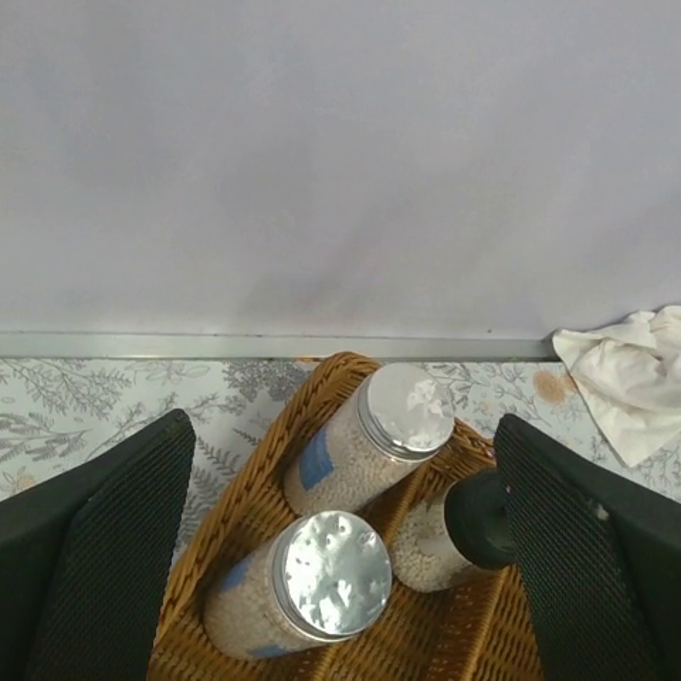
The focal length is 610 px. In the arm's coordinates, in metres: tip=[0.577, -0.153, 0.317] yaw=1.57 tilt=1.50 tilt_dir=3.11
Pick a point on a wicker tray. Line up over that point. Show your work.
Wicker tray: at (450, 634)
Going straight down, the gripper lands at: (145, 636)
Gap right in the picture ≈ 0.205 m
Gap up in the picture ≈ 0.013 m
Picture right, in the arm's axes = (cos(yaw), sin(yaw)) = (cos(1.57), sin(1.57)) = (0.001, 1.000)
Picture up, in the arm's axes = (-sin(yaw), cos(yaw)) = (-1.000, 0.001)
Move = gap right · picture right + gap up · picture up = 0.205 · (0.001, 1.000) + 0.013 · (-1.000, 0.001) = (-0.013, 0.205) m
Goal = tip + move = (0.577, -0.153) + (-0.013, 0.205) = (0.564, 0.052) m
Length of the move = √((-0.013)² + 0.205²) = 0.205 m
Lined up to begin with (within 0.02 m)? 0.205 ≥ 0.02, so no
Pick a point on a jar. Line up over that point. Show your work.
Jar: at (300, 596)
Going straight down, the gripper lands at: (145, 636)
Gap right in the picture ≈ 0.044 m
Gap up in the picture ≈ -0.004 m
Picture right, in the arm's axes = (cos(yaw), sin(yaw)) = (cos(1.57), sin(1.57)) = (0.001, 1.000)
Picture up, in the arm's axes = (-sin(yaw), cos(yaw)) = (-1.000, 0.001)
Move = gap right · picture right + gap up · picture up = 0.044 · (0.001, 1.000) + (-0.004) · (-1.000, 0.001) = (0.004, 0.044) m
Goal = tip + move = (0.577, -0.153) + (0.004, 0.044) = (0.581, -0.109) m
Length of the move = √(0.004² + 0.044²) = 0.044 m
Lined up to begin with (within 0.02 m)? 0.044 ≥ 0.02, so no
